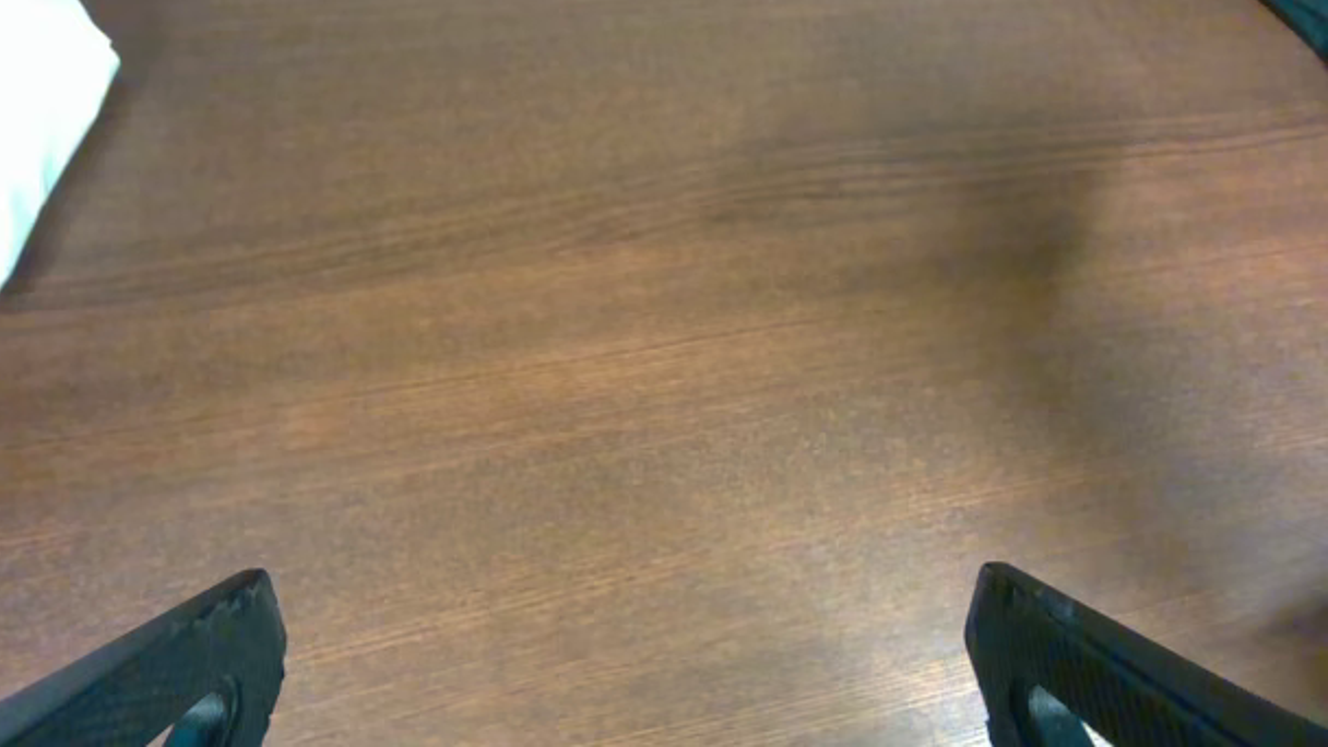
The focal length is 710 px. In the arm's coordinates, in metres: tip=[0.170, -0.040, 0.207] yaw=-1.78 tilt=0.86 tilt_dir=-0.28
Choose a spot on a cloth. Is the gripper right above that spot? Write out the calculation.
Cloth: pixel (25, 62)
Where the gripper would land: (581, 637)
Gap right in the image ≈ -0.273 m
Gap up in the image ≈ 0.246 m
Image right, in the arm's axes = (cos(yaw), sin(yaw)) = (cos(-1.78), sin(-1.78)) = (-0.208, -0.978)
Image up, in the arm's axes = (-sin(yaw), cos(yaw)) = (0.978, -0.208)
Move = gap right · image right + gap up · image up = -0.273 · (-0.208, -0.978) + 0.246 · (0.978, -0.208) = (0.297, 0.216) m
Target = tip + move = (0.170, -0.040) + (0.297, 0.216) = (0.467, 0.176) m
Distance to move = √(0.297² + 0.216²) = 0.367 m
Lined up (within 0.02 m)? 0.367 ≥ 0.02, so no
